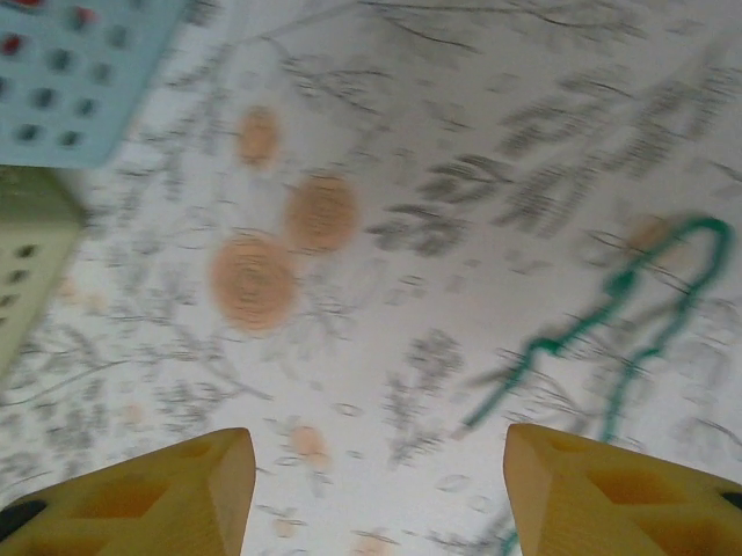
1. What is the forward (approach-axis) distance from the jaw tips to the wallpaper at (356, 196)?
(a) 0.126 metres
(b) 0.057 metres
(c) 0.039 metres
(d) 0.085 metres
(d)
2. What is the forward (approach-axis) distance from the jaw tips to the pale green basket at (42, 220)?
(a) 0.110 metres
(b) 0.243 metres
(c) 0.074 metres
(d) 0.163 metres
(a)
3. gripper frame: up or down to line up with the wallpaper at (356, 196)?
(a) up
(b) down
(a)
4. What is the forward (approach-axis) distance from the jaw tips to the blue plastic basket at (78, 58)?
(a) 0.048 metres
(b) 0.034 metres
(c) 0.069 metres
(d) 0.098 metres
(d)
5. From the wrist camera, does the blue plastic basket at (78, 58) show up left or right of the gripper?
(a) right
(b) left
(b)
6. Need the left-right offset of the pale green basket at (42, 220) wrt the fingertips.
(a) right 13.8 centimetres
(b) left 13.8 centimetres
(b)
